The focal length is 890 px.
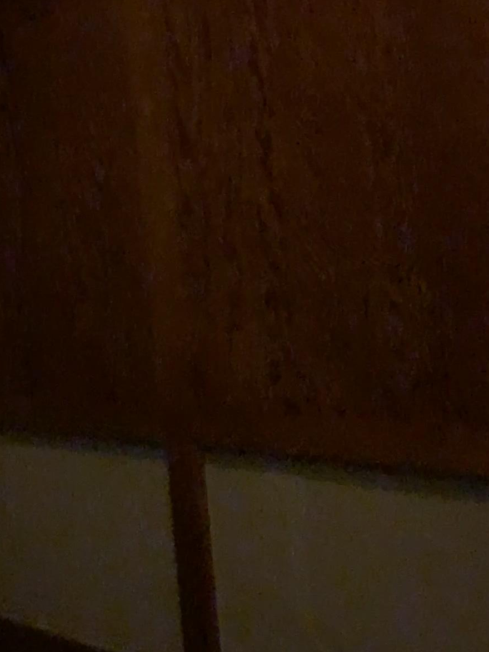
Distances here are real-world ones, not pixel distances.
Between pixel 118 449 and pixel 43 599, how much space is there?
663mm

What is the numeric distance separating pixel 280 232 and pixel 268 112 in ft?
0.94

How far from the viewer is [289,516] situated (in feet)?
7.43

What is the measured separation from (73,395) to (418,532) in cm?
111

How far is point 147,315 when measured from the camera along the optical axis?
242cm

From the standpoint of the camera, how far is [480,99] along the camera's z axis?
1795mm

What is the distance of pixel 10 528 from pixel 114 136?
1.37 metres

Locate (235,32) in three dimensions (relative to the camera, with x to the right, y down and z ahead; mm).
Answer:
(-22, -701, 2116)

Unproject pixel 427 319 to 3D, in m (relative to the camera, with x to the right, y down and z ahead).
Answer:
(0.39, -0.01, 1.94)

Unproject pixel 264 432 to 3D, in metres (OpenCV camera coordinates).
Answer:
(0.05, 0.27, 2.25)

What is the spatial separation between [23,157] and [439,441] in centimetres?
146

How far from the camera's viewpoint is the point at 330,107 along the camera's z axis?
1.99 m

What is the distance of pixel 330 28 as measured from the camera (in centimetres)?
196

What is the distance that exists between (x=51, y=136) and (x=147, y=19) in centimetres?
47

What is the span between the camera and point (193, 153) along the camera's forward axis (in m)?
2.24

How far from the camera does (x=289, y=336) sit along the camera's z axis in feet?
7.07

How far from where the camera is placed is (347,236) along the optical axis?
6.65ft

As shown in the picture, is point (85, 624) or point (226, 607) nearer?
point (226, 607)

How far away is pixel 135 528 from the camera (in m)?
2.60
